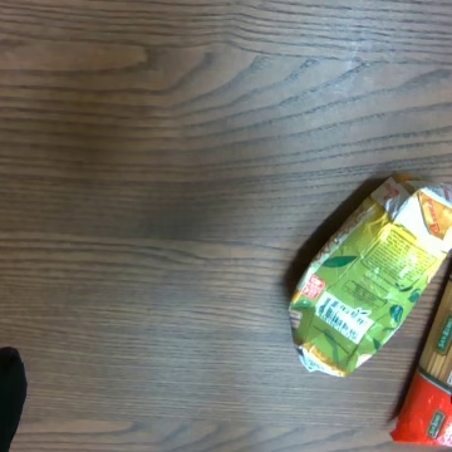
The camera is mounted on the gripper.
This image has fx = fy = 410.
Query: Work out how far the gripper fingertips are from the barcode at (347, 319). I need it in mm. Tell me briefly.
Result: 188 millimetres away.
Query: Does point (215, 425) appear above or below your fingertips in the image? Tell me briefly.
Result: In the image, point (215, 425) is below the fingertips.
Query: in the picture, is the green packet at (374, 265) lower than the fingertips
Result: No.
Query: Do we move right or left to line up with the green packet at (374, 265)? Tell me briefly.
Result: I'd say right.
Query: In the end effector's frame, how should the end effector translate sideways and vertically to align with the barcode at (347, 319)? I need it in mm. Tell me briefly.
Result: It's 75 millimetres right and 99 millimetres down.
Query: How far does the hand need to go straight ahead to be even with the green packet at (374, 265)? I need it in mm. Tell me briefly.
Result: 139 millimetres forward.
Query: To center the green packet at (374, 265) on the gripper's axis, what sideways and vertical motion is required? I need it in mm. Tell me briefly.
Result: You'd move 85 millimetres right and 56 millimetres down.
